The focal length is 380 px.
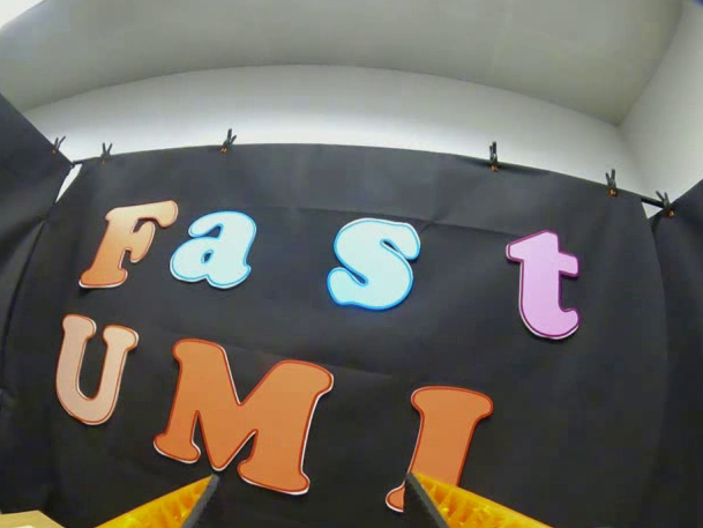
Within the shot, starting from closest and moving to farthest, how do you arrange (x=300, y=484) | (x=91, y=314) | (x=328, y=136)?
(x=300, y=484) < (x=91, y=314) < (x=328, y=136)

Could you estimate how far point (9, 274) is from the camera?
28.73 inches

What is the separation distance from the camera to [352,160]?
77.7 cm

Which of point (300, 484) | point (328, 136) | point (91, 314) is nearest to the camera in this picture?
point (300, 484)

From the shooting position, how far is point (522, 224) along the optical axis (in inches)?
24.74

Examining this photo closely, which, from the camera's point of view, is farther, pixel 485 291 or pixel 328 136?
pixel 328 136

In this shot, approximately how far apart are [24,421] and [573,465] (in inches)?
46.04

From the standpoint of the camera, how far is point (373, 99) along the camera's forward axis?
4.792 ft

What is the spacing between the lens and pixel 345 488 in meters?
0.472

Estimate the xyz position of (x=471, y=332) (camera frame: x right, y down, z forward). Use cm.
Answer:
(19.1, 11.6, 55.3)

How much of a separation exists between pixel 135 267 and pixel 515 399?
2.599ft

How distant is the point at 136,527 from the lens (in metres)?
0.068

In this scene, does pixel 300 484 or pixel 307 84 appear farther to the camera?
pixel 307 84

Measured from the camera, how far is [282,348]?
1.901ft

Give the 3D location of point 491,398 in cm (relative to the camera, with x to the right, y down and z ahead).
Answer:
(22.2, 22.4, 50.7)

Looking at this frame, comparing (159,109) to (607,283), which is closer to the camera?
(607,283)

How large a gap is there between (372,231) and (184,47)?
1.679 meters

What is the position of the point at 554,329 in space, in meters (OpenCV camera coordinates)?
(0.339, 0.109, 0.539)

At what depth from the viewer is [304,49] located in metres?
1.536

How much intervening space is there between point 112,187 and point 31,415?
2.397ft

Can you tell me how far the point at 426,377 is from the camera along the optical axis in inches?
20.91

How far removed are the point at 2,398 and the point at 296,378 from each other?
2.740ft

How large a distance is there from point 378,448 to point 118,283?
0.663 meters
